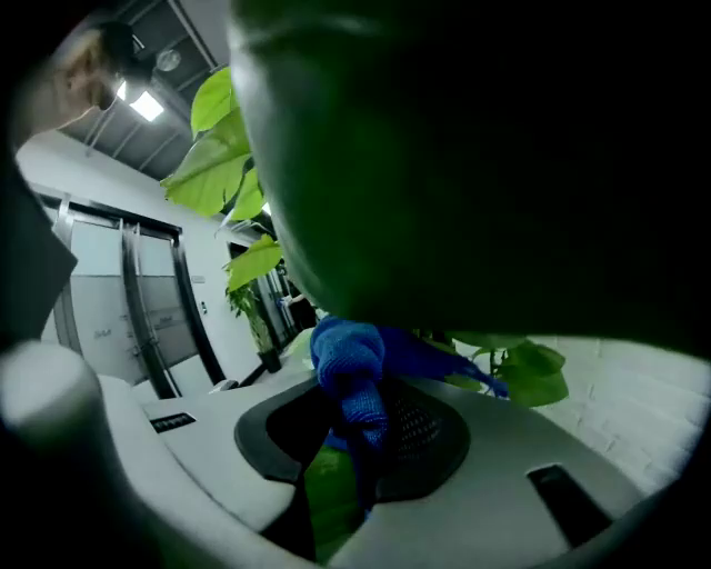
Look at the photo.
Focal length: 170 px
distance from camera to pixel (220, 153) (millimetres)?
117 mm
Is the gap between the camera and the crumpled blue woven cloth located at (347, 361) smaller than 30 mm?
no
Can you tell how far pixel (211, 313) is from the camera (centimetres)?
214.3 cm
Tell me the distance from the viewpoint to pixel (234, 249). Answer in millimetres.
3168 mm
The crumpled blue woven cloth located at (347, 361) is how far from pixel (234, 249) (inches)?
163.7 in
